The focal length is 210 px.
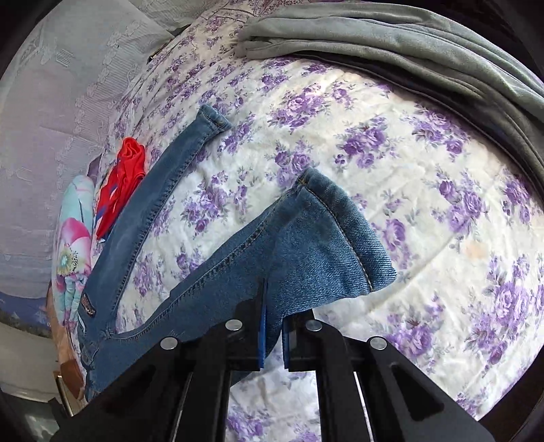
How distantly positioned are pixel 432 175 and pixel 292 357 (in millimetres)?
161

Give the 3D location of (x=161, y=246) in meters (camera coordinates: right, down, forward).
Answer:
(-0.153, 0.021, 0.260)

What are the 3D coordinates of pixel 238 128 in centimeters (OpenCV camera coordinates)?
(-4.7, -13.8, 25.4)

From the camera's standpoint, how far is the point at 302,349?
0.220 ft

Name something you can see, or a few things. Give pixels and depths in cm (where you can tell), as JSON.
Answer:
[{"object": "lace curtain", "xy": [50, 135]}, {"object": "folded grey blanket", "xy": [407, 51]}, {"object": "red garment", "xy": [119, 183], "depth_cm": 35.1}, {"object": "pastel flowered quilt", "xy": [72, 251]}]

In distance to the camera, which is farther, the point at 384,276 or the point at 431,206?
the point at 431,206

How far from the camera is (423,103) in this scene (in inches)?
5.59

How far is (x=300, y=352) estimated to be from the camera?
66mm

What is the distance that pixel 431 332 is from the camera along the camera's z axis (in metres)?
0.10

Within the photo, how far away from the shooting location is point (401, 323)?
0.12 m

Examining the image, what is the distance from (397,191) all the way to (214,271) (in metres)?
0.17

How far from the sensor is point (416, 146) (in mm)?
139

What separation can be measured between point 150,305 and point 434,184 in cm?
35.4

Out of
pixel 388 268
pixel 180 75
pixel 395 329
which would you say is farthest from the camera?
pixel 180 75

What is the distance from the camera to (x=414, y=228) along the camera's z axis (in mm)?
127

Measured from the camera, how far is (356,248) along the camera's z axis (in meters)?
0.10

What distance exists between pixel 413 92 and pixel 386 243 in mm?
168

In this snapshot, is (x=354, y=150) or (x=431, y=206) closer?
(x=431, y=206)
